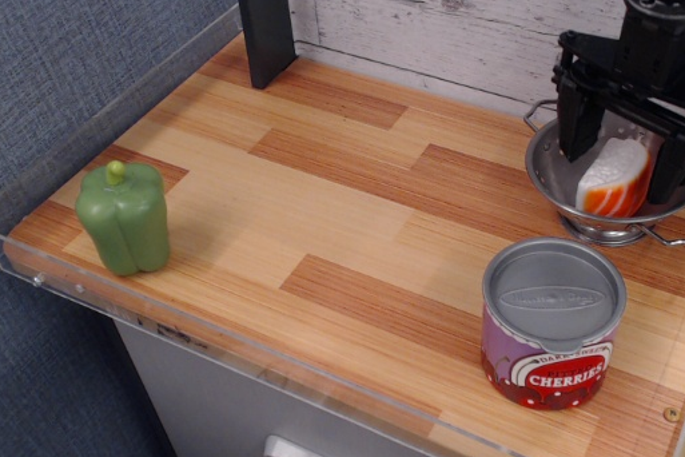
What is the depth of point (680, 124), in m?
0.406
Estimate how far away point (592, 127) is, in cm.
45.7
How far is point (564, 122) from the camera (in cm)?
44.2
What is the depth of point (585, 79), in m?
0.425
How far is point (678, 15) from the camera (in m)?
0.358
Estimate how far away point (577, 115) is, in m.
0.432
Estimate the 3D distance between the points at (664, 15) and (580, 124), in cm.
9.2
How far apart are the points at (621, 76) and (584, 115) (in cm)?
4.1
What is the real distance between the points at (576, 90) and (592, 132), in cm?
4.5
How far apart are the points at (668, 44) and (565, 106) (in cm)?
7.3
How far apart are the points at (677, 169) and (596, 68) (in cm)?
6.9
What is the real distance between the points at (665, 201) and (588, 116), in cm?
6.2
